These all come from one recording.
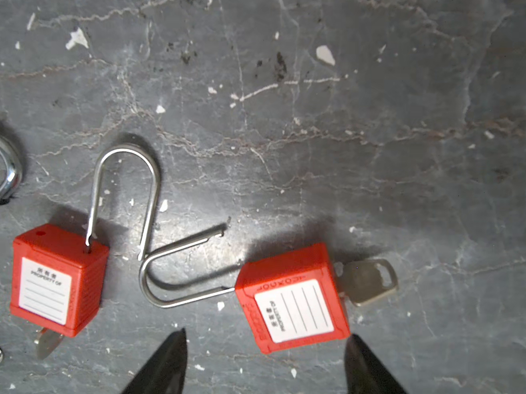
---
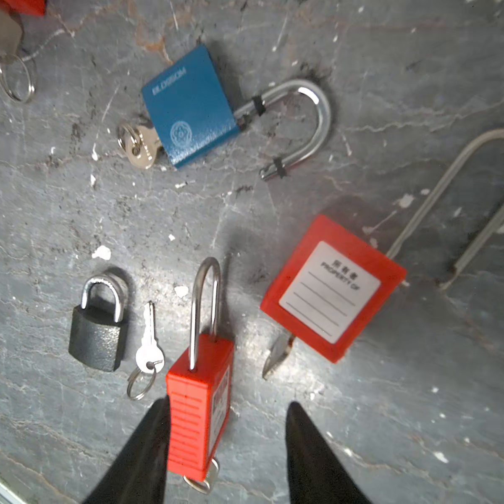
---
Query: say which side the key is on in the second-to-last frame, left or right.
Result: right
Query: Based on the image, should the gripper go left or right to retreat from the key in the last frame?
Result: right
